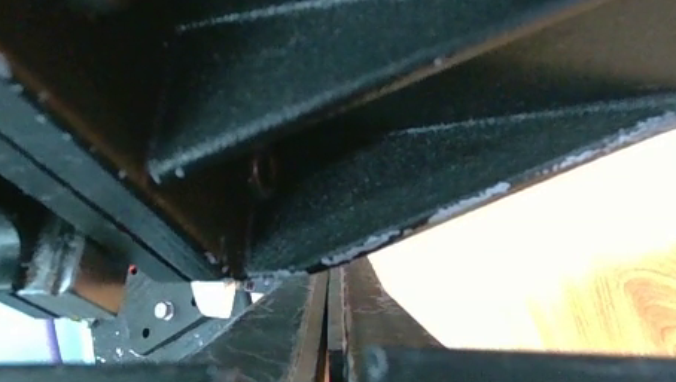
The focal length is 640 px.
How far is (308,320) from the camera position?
0.09 meters

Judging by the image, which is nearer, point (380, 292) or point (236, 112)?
point (236, 112)

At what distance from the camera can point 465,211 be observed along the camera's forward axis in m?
0.07

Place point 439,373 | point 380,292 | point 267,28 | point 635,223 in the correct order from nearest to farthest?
1. point 439,373
2. point 267,28
3. point 380,292
4. point 635,223

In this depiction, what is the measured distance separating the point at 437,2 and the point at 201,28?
0.068 ft

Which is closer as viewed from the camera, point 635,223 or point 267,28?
point 267,28

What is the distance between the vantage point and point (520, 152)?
0.07 m

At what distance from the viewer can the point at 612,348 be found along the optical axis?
23.6 centimetres

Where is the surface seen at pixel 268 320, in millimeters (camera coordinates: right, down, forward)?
(-10, 19, 94)

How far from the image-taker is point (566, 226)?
0.840ft

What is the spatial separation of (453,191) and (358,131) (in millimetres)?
13

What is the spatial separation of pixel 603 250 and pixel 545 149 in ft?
0.65

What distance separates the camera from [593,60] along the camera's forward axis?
0.199 ft

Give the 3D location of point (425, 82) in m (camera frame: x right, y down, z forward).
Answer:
(0.009, -0.011, 0.064)

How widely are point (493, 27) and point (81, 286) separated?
0.04m

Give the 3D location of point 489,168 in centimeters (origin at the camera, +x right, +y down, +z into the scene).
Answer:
(1.6, -0.2, 6.7)

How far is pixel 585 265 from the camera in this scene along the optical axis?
0.815 ft

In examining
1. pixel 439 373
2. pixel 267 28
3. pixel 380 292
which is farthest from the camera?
pixel 380 292

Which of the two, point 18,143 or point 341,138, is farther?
point 341,138

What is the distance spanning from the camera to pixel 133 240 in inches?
2.40

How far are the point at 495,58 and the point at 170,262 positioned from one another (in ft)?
0.12

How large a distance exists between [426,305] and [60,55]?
0.25 meters

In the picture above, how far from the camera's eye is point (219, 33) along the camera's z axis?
2.19 inches
